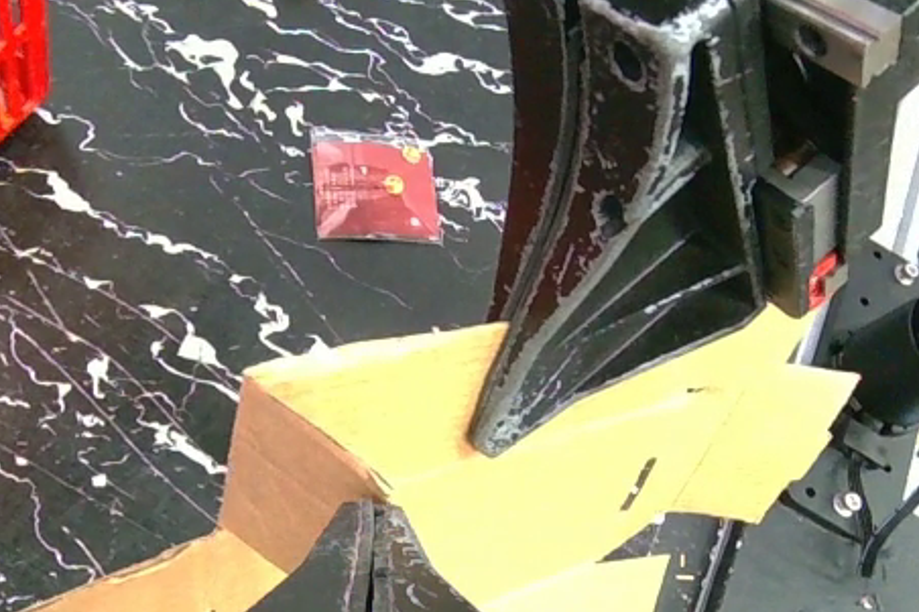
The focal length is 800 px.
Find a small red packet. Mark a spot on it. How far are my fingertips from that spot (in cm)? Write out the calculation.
Where the fingertips would meet: pixel (370, 523), depth ≈ 14.9 cm
Small red packet: pixel (375, 190), depth ≈ 44.3 cm
Forward = object depth - fingertip depth = 44.3 - 14.9 = 29.4 cm
Right of the fingertips ≈ -0.1 cm
Down from the fingertips ≈ -14.8 cm
Total distance = √(forward² + right² + down²) = √(29.4² + (-0.1)² + (-14.8)²) = 32.9 cm
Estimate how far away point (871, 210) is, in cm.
16.6
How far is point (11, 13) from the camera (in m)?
0.34
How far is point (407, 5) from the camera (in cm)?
50.3
